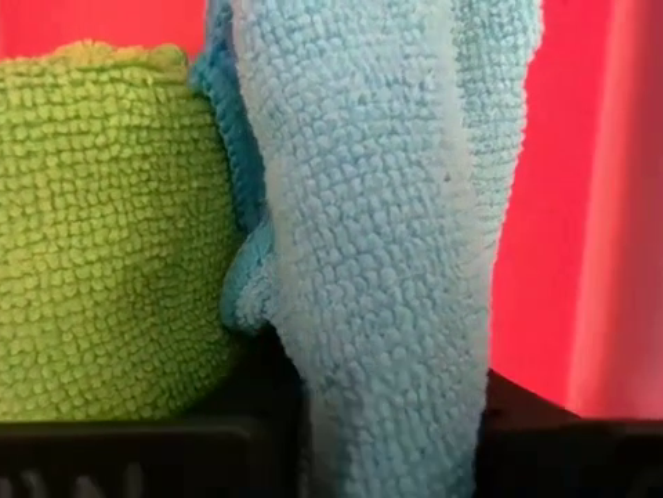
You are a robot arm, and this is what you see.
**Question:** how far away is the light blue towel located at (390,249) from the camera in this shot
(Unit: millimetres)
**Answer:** It's about 64 millimetres away.

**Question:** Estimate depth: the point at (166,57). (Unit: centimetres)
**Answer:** Approximately 7.2 centimetres.

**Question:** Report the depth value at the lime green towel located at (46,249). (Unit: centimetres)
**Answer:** Roughly 6.6 centimetres.

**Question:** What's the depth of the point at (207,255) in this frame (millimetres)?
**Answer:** The camera is 83 millimetres from the point at (207,255).

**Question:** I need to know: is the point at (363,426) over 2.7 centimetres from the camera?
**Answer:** yes

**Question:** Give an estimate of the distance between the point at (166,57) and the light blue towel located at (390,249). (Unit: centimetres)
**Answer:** Around 4.9 centimetres.

